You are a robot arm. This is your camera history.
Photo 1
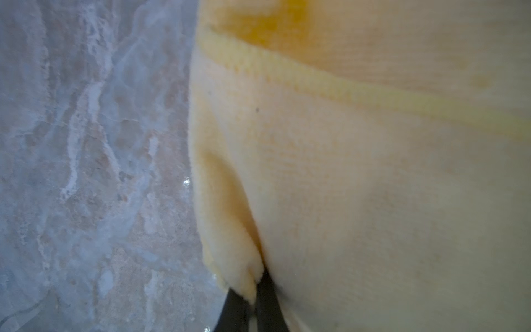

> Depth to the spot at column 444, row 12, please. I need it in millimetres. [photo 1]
Maybe 61 mm.
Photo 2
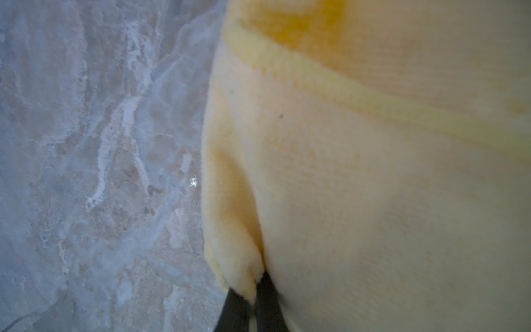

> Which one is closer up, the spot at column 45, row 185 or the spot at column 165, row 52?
That would be the spot at column 165, row 52.
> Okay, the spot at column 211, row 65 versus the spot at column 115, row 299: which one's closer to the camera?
Looks like the spot at column 211, row 65.
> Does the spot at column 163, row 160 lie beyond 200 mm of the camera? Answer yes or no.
No.
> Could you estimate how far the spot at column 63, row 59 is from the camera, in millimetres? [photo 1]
About 98 mm from the camera.
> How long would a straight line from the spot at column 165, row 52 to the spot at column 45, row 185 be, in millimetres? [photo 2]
About 147 mm apart.
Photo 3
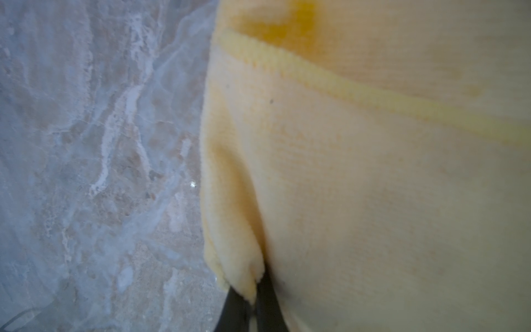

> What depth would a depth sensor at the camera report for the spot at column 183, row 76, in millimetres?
94 mm or so.
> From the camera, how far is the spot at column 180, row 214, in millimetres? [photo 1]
Roughly 110 mm from the viewpoint.
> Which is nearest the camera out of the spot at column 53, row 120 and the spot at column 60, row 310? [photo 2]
The closer one is the spot at column 53, row 120.
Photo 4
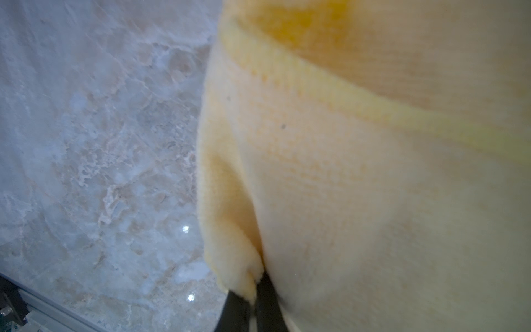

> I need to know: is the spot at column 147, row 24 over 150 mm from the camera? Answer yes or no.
No.
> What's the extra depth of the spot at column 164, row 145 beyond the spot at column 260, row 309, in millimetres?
Around 34 mm deeper.
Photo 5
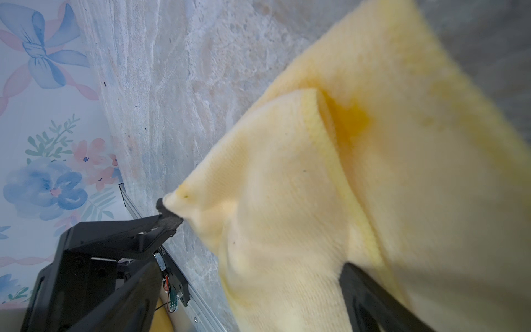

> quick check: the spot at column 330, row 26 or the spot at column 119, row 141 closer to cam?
The spot at column 330, row 26, I think.
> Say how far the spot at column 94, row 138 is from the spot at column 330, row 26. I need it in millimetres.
roughly 598 mm
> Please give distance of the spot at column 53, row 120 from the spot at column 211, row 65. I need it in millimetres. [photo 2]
That's roughly 119 mm.
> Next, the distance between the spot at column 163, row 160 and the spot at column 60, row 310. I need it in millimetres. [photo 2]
Somewhere around 237 mm.
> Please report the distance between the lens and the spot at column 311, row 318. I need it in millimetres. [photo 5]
About 110 mm from the camera.
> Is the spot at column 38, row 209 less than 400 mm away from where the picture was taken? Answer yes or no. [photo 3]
Yes.
